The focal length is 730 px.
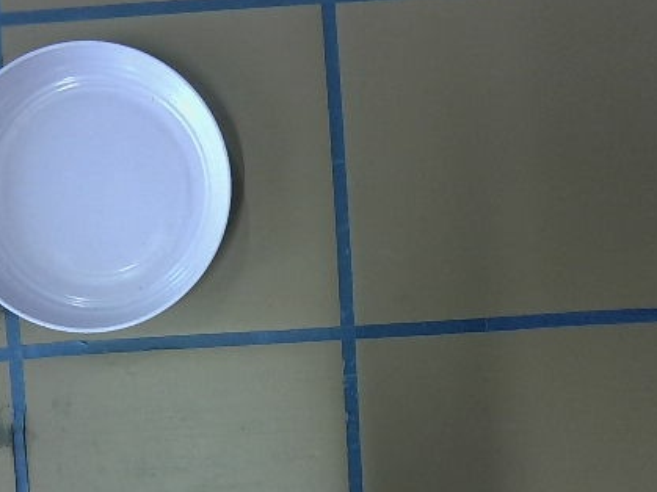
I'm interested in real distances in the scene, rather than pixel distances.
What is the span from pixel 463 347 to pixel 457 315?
0.075ft

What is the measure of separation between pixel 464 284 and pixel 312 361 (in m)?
0.121

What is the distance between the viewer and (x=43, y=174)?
0.513 m

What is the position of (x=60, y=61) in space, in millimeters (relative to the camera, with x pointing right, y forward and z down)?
(-186, 504, -128)

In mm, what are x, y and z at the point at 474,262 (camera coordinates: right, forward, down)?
(103, 519, 12)

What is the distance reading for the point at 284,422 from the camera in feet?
1.678

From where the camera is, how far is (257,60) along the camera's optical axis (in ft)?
1.716

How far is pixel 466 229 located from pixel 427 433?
148 mm

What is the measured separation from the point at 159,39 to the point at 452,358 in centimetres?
30.8

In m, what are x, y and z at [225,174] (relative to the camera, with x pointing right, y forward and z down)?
(-0.072, 0.505, -0.049)

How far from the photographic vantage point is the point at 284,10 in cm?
52.5

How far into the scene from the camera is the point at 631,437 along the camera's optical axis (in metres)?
0.515

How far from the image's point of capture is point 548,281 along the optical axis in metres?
0.519

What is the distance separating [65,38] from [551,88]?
0.347m

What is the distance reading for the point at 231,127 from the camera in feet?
1.708

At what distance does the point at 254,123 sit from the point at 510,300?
0.724 feet

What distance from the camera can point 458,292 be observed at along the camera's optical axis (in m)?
0.518

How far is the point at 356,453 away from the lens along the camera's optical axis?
0.511 metres
